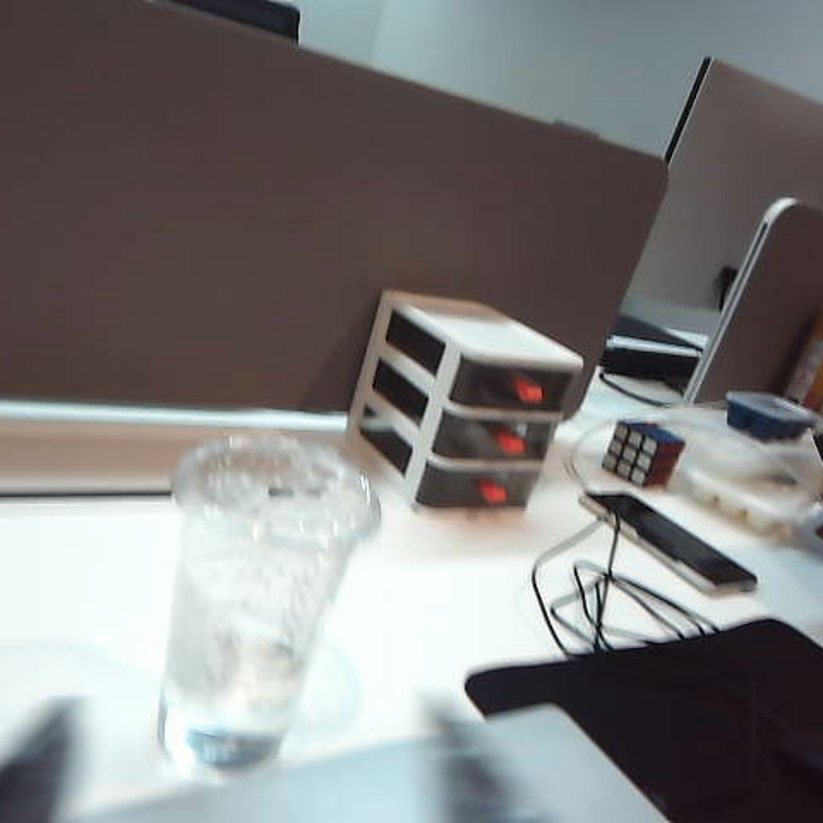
Query: Depth to the cup, please. Answer in a sentence.
Result: The camera's distance to the cup comes out to 333 mm.
